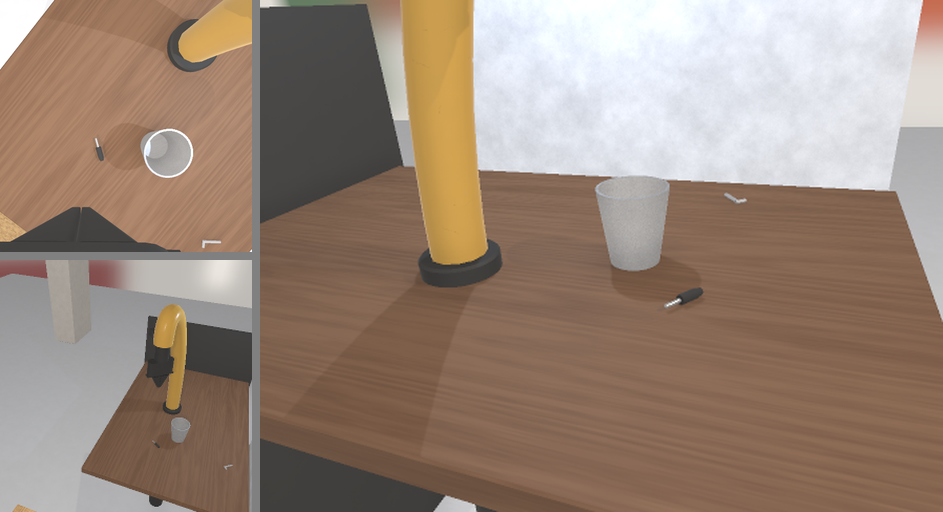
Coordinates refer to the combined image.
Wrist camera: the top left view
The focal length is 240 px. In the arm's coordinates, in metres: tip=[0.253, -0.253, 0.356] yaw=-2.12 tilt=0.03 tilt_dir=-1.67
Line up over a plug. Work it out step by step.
Plug: at (99, 151)
Going straight down, the gripper lands at: (87, 146)
Error right in the image ≈ 0.023 m
Error up in the image ≈ -0.006 m
Image right, in the arm's axes = (cos(yaw), sin(yaw)) = (cos(-2.12), sin(-2.12)) = (-0.522, -0.853)
Image up, in the arm's axes = (-sin(yaw), cos(yaw)) = (0.853, -0.522)
Move = error right × image right + error up × image up = 0.023 × (-0.522, -0.853) + (-0.006) × (0.853, -0.522) = (-0.017, -0.016) m
Goal = tip + move = (0.253, -0.253) + (-0.017, -0.016) = (0.236, -0.269) m
Length of the move = √((-0.017)² + (-0.016)²) = 0.023 m
Lined up already (within 0.02 m)? 0.023 ≥ 0.02, so no
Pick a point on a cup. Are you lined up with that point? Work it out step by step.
Cup: at (167, 152)
Going straight down, the gripper lands at: (87, 146)
Error right in the image ≈ 0.150 m
Error up in the image ≈ -0.009 m
Image right, in the arm's axes = (cos(yaw), sin(yaw)) = (cos(-2.12), sin(-2.12)) = (-0.522, -0.853)
Image up, in the arm's axes = (-sin(yaw), cos(yaw)) = (0.853, -0.522)
Move = error right × image right + error up × image up = 0.150 × (-0.522, -0.853) + (-0.009) × (0.853, -0.522) = (-0.086, -0.123) m
Goal = tip + move = (0.253, -0.253) + (-0.086, -0.123) = (0.167, -0.376) m
Length of the move = √((-0.086)² + (-0.123)²) = 0.150 m
Lined up (within 0.02 m)? 0.150 ≥ 0.02, so no
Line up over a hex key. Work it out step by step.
Hex key: at (209, 241)
Going straight down, the gripper lands at: (87, 146)
Error right in the image ≈ 0.241 m
Error up in the image ≈ -0.189 m
Image right, in the arm's axes = (cos(yaw), sin(yaw)) = (cos(-2.12), sin(-2.12)) = (-0.522, -0.853)
Image up, in the arm's axes = (-sin(yaw), cos(yaw)) = (0.853, -0.522)
Move = error right × image right + error up × image up = 0.241 × (-0.522, -0.853) + (-0.189) × (0.853, -0.522) = (-0.287, -0.107) m
Goal = tip + move = (0.253, -0.253) + (-0.287, -0.107) = (-0.034, -0.360) m
Length of the move = √((-0.287)² + (-0.107)²) = 0.306 m
Lined up already (within 0.02 m)? 0.306 ≥ 0.02, so no
